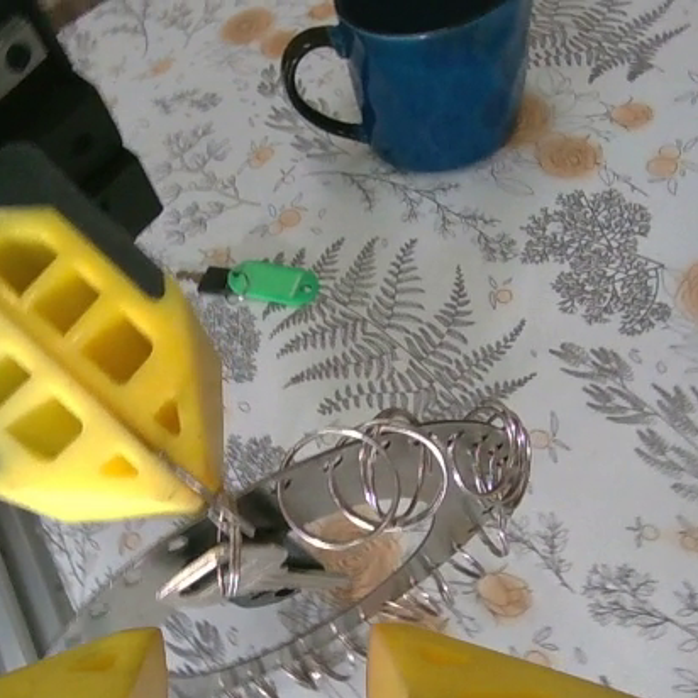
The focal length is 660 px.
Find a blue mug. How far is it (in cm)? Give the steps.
Position in the image: (432, 70)
Edge pixels: (283, 86), (522, 86)
Size in pixels = 522 - 283 = 239 px
Real size ~ 11.5 cm
Depth = focal length * real size / size in pixels = 660 * 11.5 / 239 = 31.8 cm
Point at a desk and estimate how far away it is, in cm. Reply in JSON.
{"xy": [661, 426], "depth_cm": 25.7}
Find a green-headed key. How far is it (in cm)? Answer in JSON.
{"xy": [263, 282], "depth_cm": 34.2}
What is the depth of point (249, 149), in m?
0.402
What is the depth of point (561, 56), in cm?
36.5
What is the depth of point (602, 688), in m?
0.069
